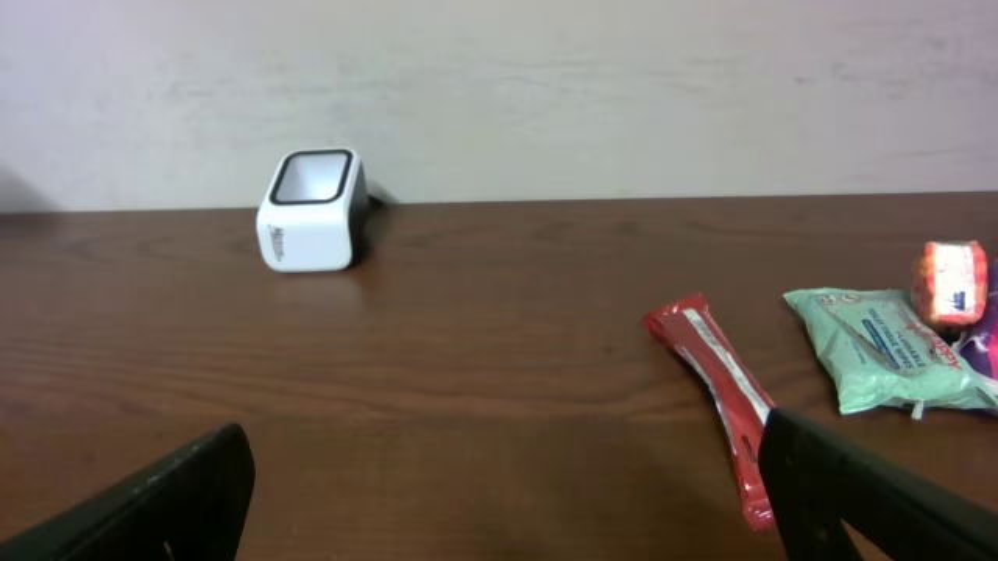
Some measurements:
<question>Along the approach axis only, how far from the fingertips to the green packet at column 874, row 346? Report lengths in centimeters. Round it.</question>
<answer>22 centimeters</answer>
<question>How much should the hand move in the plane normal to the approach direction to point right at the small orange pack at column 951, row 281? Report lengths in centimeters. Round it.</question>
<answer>30 centimeters to the right, 7 centimeters down</answer>
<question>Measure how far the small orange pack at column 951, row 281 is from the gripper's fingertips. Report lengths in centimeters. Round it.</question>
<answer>38 centimeters</answer>
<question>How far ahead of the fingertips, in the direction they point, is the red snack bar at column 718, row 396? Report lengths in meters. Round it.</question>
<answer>0.18 meters</answer>
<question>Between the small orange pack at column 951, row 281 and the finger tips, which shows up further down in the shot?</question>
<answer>The finger tips</answer>
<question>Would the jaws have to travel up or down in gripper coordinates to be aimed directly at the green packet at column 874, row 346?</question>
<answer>Down</answer>
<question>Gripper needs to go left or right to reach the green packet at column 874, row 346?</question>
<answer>Right</answer>
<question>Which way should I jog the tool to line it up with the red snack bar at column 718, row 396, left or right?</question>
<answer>Right</answer>
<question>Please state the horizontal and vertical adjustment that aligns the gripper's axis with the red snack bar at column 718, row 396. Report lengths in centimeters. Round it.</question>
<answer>13 centimeters to the right, 12 centimeters down</answer>
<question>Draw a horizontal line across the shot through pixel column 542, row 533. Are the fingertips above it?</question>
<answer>Yes</answer>
